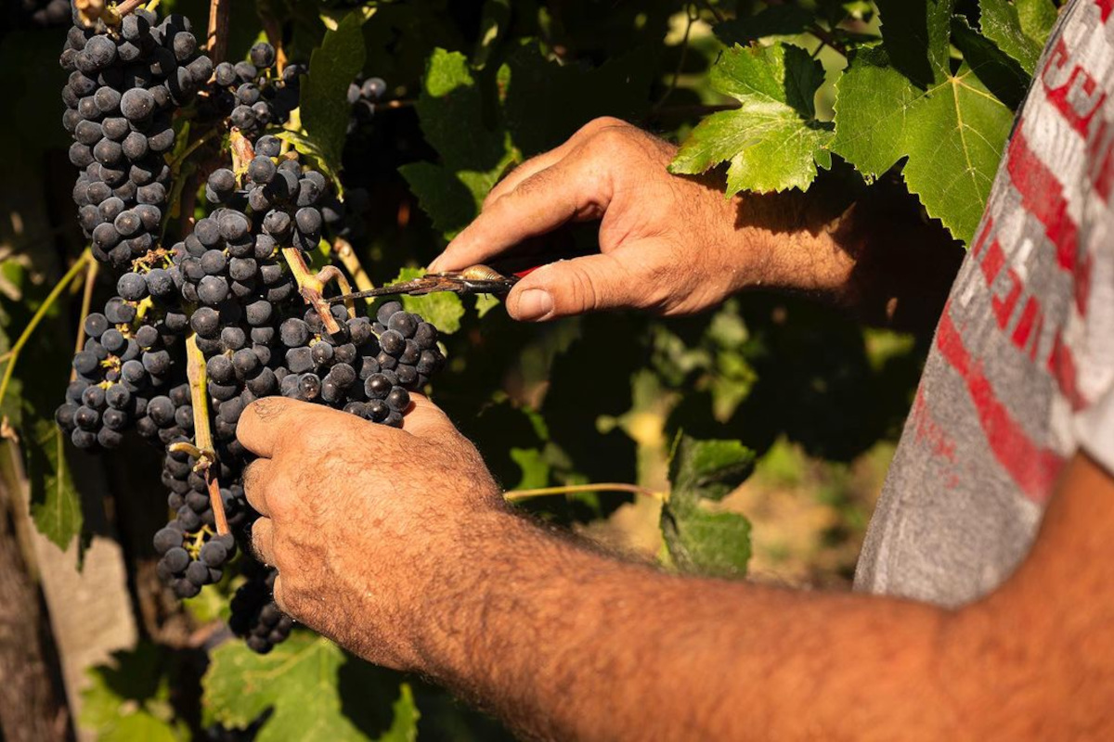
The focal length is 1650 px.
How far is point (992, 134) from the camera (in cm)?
72.3
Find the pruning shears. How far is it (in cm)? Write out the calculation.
Pixel: (445, 284)
Opposite edges: (329, 300), (531, 268)
Span in pixels = √((531 - 329)² + (300 - 268)²) = 205 px
Physical span ≈ 9.0 cm
Depth = focal length × physical span / span in pixels = 1650 × 9.0 / 205 = 72.4 cm
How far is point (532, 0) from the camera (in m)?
0.90
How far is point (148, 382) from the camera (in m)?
0.72
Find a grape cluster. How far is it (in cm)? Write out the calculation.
Pixel: (126, 126)
Opposite edges: (110, 262), (141, 10)
Span in pixels = √((141 - 110)² + (262 - 10)²) = 254 px
Physical span ≈ 10.2 cm
Depth = focal length × physical span / span in pixels = 1650 × 10.2 / 254 = 66.3 cm
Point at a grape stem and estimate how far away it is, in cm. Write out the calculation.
Pixel: (204, 429)
Opposite edges: (190, 332), (219, 534)
Span in pixels = √((219 - 190)² + (534 - 332)²) = 204 px
Physical span ≈ 8.6 cm
Depth = focal length × physical span / span in pixels = 1650 × 8.6 / 204 = 69.6 cm
